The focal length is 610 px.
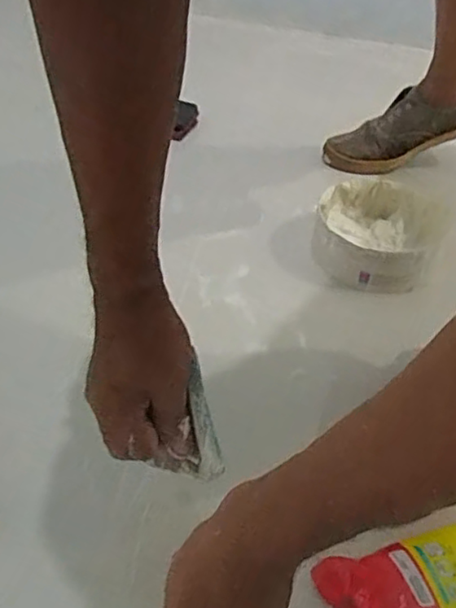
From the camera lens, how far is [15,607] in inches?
19.30

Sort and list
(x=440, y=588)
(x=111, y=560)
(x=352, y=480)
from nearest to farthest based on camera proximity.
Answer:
(x=352, y=480), (x=440, y=588), (x=111, y=560)

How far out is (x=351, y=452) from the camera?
0.298 m

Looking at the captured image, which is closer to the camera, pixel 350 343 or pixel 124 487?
pixel 124 487

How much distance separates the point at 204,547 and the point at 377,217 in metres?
0.696

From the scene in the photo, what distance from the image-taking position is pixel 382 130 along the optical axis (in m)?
1.036

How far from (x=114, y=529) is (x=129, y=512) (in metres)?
0.021

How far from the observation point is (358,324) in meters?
0.751

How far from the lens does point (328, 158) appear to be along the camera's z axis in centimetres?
106.5

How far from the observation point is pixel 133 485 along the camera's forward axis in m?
0.581

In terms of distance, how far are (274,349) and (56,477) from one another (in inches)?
11.07

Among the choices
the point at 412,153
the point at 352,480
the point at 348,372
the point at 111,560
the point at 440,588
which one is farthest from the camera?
the point at 412,153

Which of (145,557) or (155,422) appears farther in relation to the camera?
(145,557)

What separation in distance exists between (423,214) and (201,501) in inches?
21.19

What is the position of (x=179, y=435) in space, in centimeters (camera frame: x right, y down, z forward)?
(-3.7, 10.1, 47.0)

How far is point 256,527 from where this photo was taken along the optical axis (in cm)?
30.5

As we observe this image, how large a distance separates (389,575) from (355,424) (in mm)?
250

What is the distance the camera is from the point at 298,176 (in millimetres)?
1055

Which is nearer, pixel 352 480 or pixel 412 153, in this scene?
pixel 352 480

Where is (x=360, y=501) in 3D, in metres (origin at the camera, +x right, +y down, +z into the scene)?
(0.065, 0.097, 0.290)

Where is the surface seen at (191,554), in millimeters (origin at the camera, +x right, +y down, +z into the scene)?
(-20, 136, 324)

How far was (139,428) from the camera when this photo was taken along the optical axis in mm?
454

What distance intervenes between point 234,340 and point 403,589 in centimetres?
35.1
